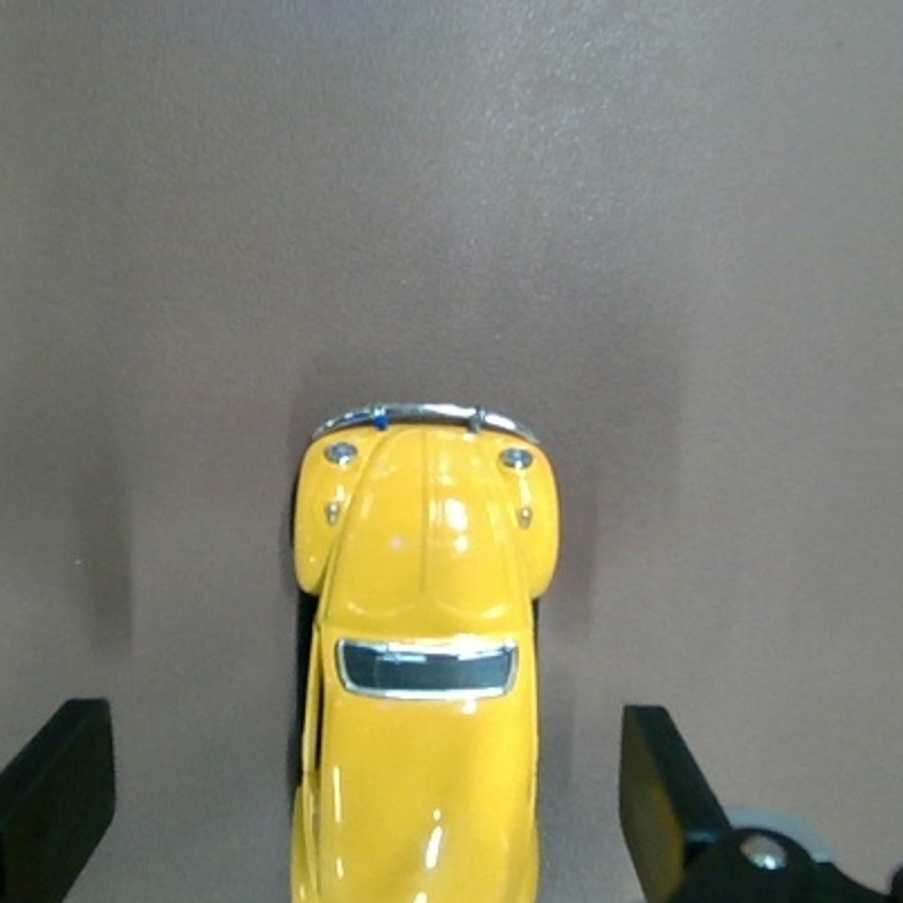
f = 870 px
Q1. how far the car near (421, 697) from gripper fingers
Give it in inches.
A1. 1.3in.

